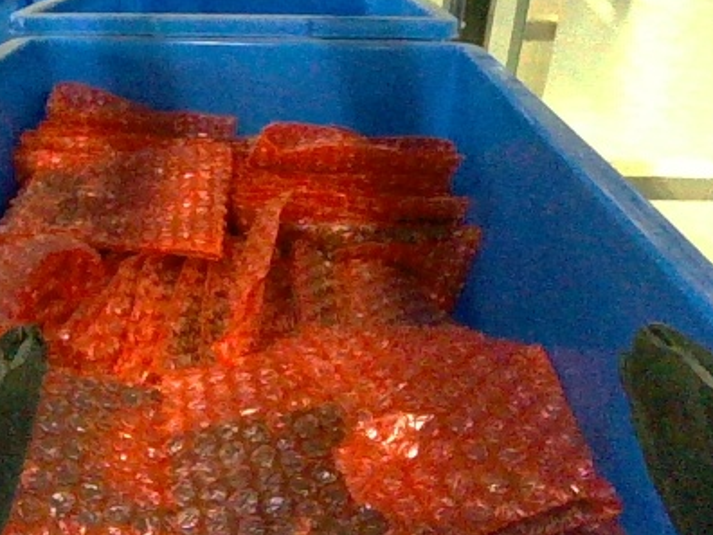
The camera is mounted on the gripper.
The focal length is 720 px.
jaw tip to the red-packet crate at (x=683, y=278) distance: 16.4cm
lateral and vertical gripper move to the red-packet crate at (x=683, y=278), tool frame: right 11.6cm, down 6.2cm
